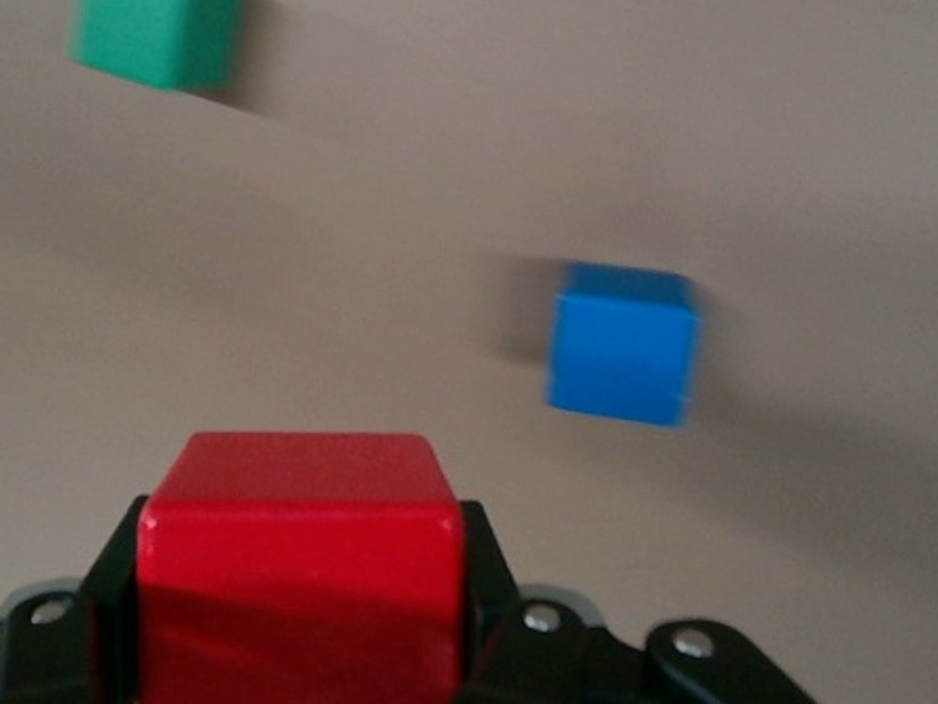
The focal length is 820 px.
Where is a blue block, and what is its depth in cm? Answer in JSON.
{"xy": [627, 325], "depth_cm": 30.9}
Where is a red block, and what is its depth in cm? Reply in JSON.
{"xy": [302, 554], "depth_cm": 12.9}
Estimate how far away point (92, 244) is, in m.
0.423
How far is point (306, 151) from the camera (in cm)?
37.7
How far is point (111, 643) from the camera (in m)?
0.125
